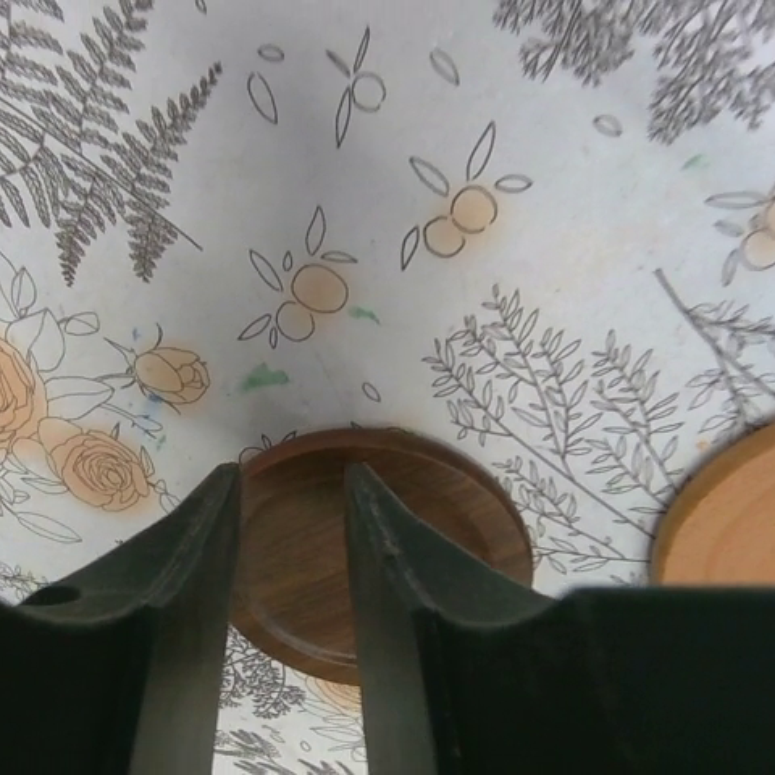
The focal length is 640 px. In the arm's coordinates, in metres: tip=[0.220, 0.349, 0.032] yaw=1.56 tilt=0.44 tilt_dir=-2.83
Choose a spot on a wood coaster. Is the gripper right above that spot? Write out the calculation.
Wood coaster: at (291, 601)
Where the gripper would land: (298, 452)
Error right in the image ≈ -0.001 m
Error up in the image ≈ -0.051 m
Image right, in the arm's axes = (cos(yaw), sin(yaw)) = (cos(1.56), sin(1.56)) = (0.011, 1.000)
Image up, in the arm's axes = (-sin(yaw), cos(yaw)) = (-1.000, 0.011)
Move = error right × image right + error up × image up = -0.001 × (0.011, 1.000) + (-0.051) × (-1.000, 0.011) = (0.051, -0.002) m
Goal = tip + move = (0.220, 0.349) + (0.051, -0.002) = (0.271, 0.347) m
Distance to move = √(0.051² + (-0.002)²) = 0.051 m
Lined up (within 0.02 m)? 0.051 ≥ 0.02, so no
